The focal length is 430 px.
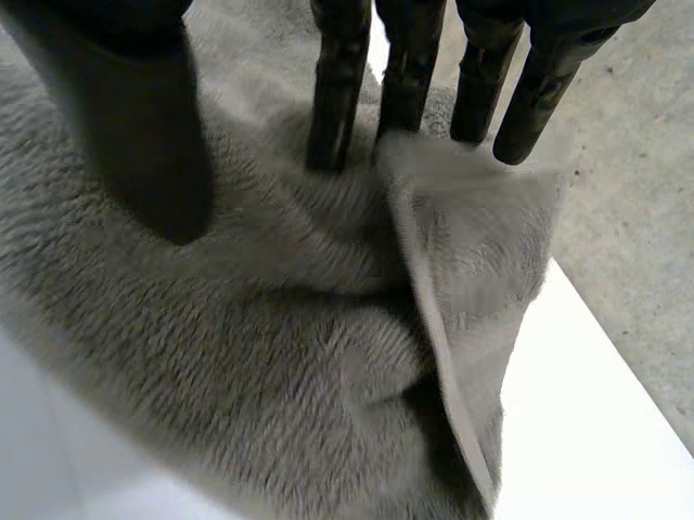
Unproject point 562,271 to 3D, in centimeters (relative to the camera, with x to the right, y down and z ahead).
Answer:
(27.1, 1.8, 52.7)

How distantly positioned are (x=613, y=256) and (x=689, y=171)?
4.45 inches

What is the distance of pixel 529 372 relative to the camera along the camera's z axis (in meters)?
0.34

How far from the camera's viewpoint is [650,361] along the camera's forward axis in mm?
478

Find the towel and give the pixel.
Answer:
[272,359]

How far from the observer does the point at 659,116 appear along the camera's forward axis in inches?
18.04

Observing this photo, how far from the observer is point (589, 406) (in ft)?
1.21

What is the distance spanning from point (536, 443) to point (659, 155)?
0.36 m

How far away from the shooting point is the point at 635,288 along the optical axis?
1.581 feet

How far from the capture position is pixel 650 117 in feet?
1.52

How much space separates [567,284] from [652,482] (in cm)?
21.2

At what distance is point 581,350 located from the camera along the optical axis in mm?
424

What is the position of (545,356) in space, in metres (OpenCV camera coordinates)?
(0.174, 0.086, 0.365)

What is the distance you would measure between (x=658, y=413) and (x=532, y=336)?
9.14 inches

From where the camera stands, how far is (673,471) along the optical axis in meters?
0.41

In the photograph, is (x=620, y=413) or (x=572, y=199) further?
(x=572, y=199)
